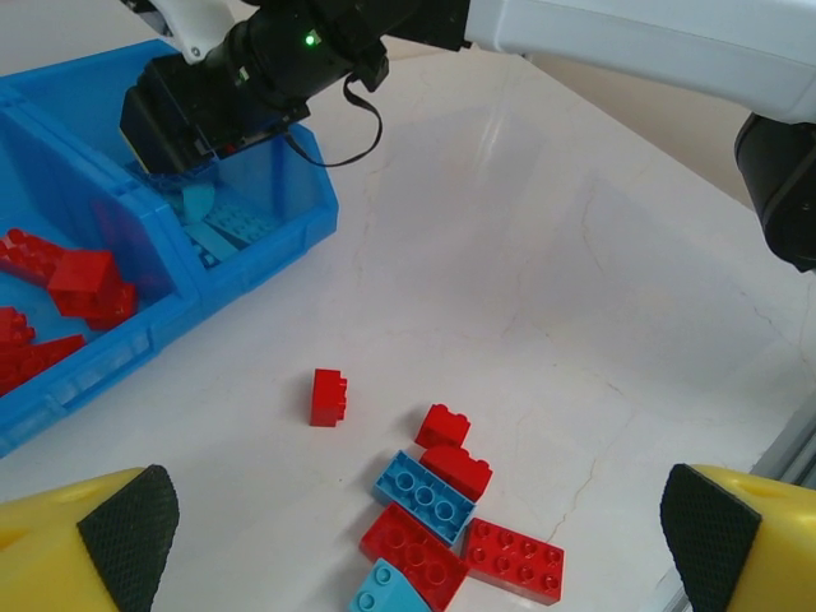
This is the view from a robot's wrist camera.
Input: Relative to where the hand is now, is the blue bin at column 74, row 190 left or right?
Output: Left
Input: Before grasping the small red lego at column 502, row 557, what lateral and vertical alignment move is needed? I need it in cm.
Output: 5.7 cm to the right, 21.0 cm down
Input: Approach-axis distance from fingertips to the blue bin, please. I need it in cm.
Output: 29.9 cm
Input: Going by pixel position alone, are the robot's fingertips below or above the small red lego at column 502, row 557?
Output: Above
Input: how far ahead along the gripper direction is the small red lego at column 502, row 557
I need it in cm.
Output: 14.7 cm
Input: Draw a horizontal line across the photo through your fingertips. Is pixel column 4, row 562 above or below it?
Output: Below
